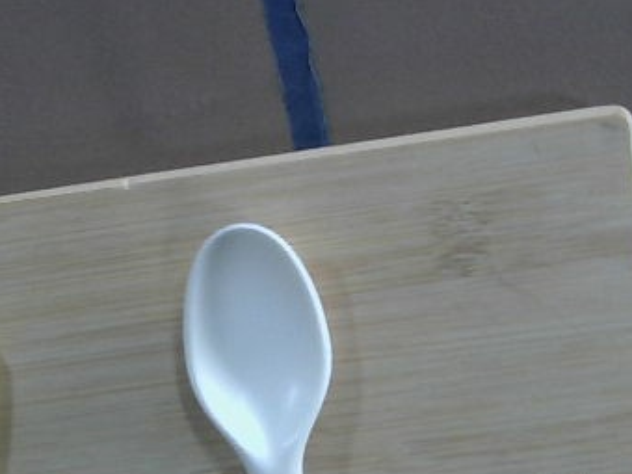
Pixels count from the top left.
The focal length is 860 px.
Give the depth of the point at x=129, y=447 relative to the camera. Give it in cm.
I'd say 19.9cm.

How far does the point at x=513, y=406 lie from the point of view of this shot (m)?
Approximately 0.199m.

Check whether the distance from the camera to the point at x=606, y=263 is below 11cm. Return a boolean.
False

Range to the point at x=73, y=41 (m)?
Around 0.203m.

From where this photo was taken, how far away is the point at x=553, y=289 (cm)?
Around 19.8cm.

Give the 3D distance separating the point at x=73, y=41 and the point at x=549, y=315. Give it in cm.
Just about 12.7cm.

